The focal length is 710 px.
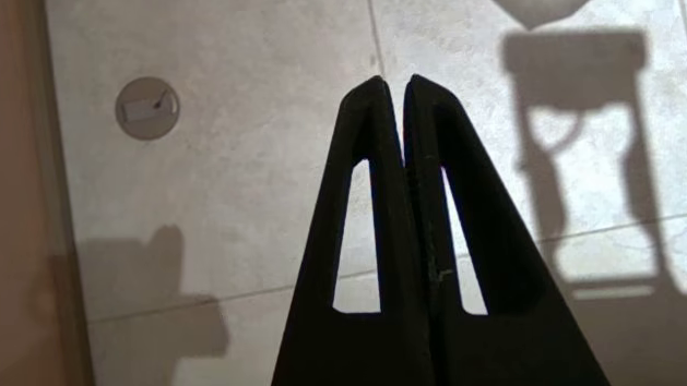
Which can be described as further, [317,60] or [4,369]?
[317,60]

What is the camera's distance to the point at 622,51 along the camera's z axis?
2.263ft

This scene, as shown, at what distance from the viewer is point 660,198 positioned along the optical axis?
68.5 cm

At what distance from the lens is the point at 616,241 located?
681 millimetres

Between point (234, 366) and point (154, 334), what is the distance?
0.251 feet

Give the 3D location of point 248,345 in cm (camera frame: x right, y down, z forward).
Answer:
(-8.7, 13.5, 65.2)

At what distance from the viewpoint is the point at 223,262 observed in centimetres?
65.3

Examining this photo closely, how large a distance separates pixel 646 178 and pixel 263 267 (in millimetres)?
369

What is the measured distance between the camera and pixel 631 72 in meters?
0.689

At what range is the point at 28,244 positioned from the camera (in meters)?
0.544

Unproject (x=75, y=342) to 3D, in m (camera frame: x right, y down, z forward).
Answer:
(-0.227, 0.126, 0.610)

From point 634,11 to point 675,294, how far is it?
0.273 meters

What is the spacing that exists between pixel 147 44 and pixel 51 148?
13.4cm

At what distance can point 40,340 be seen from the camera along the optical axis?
544mm

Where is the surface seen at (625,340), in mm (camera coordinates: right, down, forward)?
(257, 135, 676)

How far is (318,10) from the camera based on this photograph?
2.200 ft

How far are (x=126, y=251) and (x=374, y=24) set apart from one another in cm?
31.0

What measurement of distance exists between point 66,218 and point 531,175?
0.423 meters

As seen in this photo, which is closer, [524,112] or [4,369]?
[4,369]

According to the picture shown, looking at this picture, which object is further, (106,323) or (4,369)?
(106,323)

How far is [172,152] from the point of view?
0.654m
